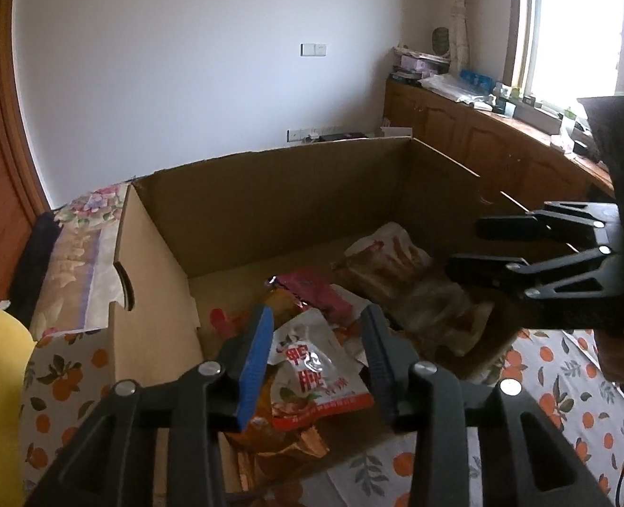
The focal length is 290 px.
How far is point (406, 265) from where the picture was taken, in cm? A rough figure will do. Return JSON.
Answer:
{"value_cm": 29}
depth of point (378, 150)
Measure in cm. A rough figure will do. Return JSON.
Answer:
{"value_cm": 30}
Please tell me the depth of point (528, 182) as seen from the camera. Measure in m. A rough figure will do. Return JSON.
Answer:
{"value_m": 1.09}
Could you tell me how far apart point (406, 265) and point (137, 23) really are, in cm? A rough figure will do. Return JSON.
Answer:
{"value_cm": 184}
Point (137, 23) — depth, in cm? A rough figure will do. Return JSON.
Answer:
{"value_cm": 102}
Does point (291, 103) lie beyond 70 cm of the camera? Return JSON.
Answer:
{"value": true}
